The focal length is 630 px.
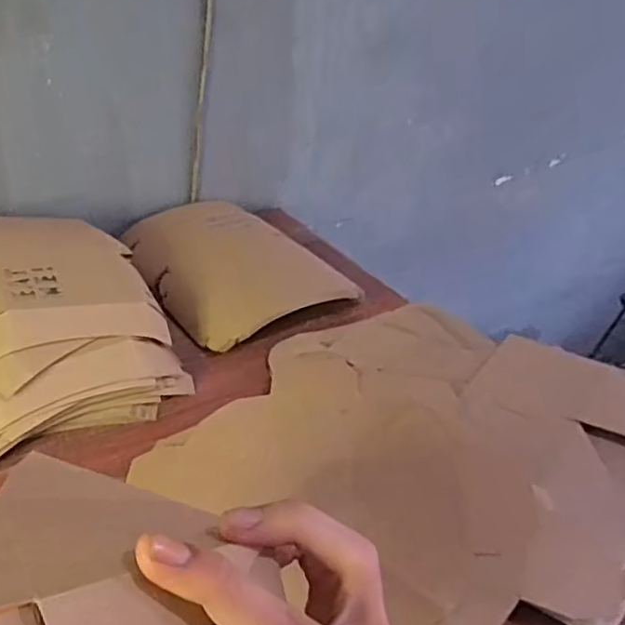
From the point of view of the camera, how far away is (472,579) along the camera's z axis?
44.1 centimetres

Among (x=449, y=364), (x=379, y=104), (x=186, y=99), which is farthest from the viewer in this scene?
(x=379, y=104)

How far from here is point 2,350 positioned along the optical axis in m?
0.52

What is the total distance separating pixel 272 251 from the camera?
2.573 ft

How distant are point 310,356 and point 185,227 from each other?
0.29 metres

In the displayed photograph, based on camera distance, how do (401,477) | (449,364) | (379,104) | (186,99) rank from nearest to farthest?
(401,477) → (449,364) → (186,99) → (379,104)

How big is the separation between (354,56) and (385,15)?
0.204 feet

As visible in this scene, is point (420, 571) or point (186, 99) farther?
point (186, 99)

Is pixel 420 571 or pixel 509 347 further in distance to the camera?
pixel 509 347

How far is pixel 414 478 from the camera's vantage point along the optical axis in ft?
1.69

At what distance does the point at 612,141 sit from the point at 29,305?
126.6 centimetres

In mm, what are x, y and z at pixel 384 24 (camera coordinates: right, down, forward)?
(80, -383, 961)

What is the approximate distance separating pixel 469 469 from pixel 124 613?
1.296 feet

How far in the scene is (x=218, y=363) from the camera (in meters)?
0.67

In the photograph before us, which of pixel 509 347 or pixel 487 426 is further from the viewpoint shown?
pixel 509 347

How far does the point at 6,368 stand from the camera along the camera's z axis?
517mm

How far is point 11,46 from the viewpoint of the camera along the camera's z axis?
2.261 ft

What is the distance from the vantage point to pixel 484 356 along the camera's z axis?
2.125 feet

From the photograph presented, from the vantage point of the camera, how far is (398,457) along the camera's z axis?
532 millimetres

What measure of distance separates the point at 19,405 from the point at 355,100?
686 millimetres

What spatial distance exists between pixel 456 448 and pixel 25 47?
622mm

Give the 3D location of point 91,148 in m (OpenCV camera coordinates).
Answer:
(-0.284, -0.206, 0.784)

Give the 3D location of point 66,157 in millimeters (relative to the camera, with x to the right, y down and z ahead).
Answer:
(-312, -194, 769)
